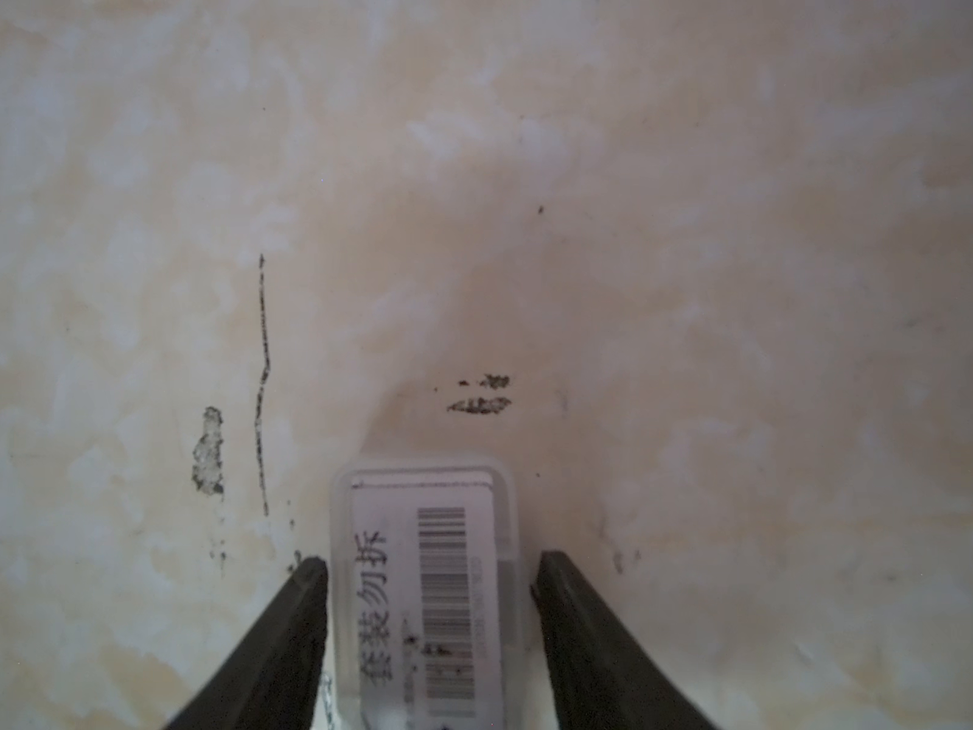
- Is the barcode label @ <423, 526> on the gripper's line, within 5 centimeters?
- yes
